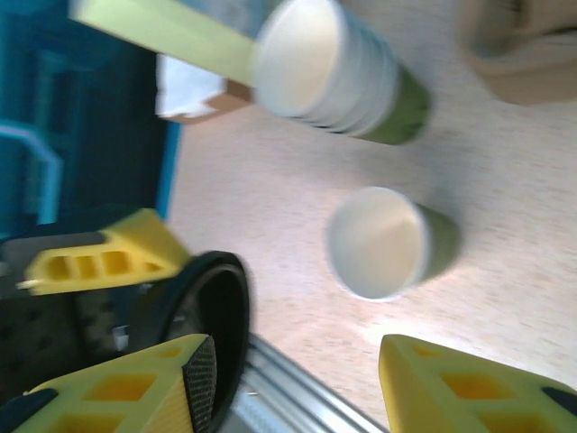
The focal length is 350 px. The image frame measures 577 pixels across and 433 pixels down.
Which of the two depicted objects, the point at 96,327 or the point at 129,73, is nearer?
the point at 96,327

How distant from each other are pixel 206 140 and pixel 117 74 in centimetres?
23.8

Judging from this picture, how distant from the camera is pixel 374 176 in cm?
39.9

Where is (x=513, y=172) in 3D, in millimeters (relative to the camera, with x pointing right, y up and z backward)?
(192, 41, -301)

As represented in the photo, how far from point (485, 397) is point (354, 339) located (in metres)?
0.354

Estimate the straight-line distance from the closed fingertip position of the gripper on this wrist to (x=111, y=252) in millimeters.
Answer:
98

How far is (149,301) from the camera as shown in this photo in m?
0.145

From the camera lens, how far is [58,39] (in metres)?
0.628

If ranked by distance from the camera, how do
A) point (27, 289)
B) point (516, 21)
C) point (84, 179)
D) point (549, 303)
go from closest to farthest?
point (27, 289) → point (516, 21) → point (549, 303) → point (84, 179)

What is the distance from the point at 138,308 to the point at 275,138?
1.350 feet

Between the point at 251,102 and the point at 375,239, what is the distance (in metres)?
0.344

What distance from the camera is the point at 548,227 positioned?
0.280m

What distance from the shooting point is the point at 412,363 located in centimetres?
7.2

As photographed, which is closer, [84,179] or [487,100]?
[487,100]

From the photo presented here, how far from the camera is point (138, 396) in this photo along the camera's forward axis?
0.232ft

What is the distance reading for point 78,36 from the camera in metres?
0.647

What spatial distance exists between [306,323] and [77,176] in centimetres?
54.9

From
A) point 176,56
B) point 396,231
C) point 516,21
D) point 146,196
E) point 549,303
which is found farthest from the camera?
point 146,196

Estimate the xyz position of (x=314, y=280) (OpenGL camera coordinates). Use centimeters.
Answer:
(3.1, -7.8, -45.4)

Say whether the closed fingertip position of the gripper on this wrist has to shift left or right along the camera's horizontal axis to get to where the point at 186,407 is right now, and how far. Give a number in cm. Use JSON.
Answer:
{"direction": "left", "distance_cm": 2.3}

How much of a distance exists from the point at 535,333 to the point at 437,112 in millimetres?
217

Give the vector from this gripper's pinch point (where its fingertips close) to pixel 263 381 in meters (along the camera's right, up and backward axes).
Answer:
(-0.039, -0.199, -0.418)

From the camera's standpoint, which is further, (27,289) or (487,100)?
(487,100)

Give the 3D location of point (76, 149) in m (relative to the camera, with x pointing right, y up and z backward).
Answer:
(-0.418, 0.139, -0.685)

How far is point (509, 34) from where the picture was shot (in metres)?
0.237

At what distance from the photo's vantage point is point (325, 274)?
0.442 m

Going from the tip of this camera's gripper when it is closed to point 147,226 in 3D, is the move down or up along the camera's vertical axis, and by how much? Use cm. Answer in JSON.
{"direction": "up", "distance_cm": 3.2}
